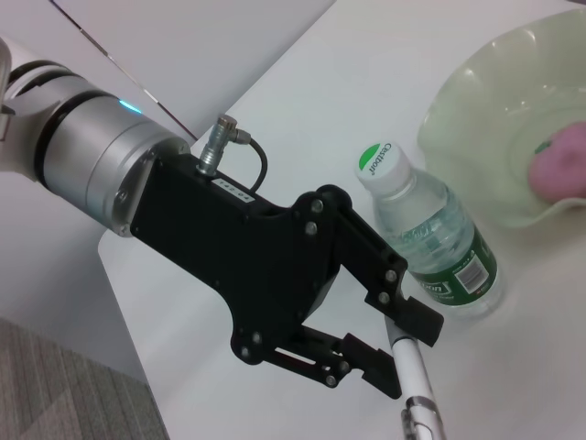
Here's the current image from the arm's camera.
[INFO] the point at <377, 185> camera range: 339mm
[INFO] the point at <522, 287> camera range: 437mm
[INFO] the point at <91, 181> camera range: 264mm
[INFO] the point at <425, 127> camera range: 519mm
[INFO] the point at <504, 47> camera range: 516mm
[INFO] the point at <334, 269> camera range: 243mm
